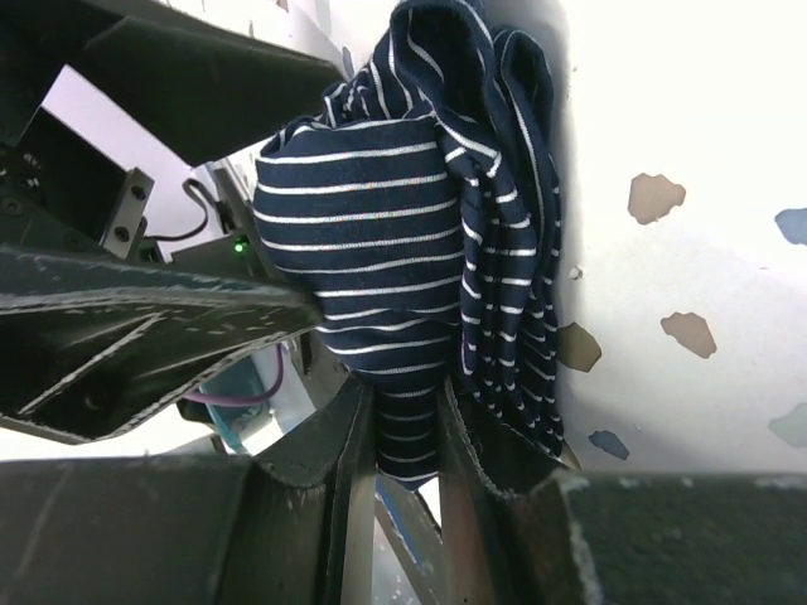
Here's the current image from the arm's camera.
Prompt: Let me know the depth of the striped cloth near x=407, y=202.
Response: About 4.0 inches from the camera.

